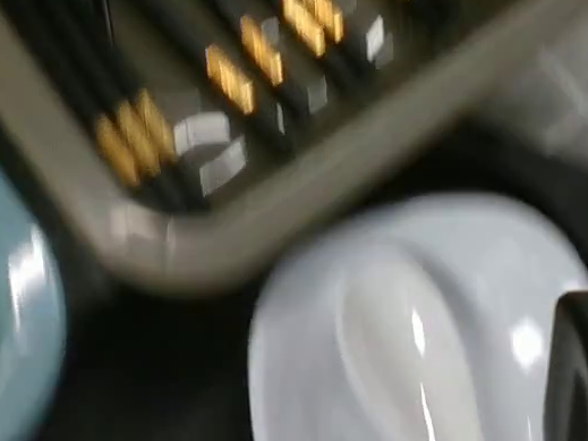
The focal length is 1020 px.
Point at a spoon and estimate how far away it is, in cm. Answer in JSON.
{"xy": [399, 340], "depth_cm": 32.3}
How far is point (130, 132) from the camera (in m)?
0.336
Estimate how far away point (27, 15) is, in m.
0.344
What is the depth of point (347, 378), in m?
0.317
